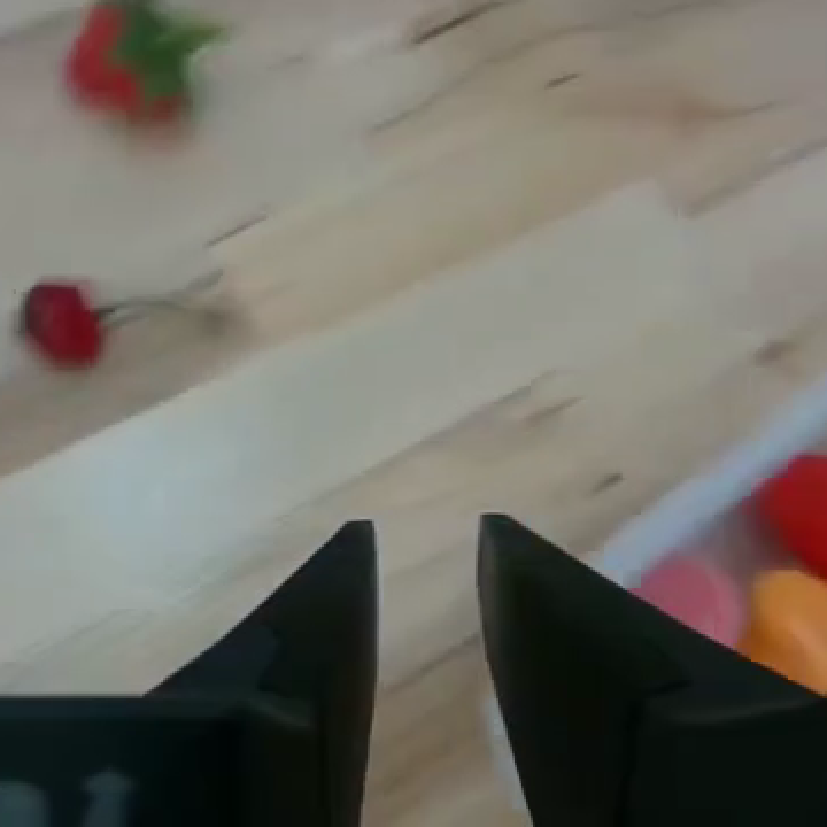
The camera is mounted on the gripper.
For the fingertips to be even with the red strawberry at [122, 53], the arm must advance 129 millimeters.
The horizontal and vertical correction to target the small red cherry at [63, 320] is 87 millimeters left and 14 millimeters up.
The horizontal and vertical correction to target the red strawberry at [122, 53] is 74 millimeters left and 81 millimeters up.
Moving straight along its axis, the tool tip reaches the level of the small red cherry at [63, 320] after 95 millimeters.
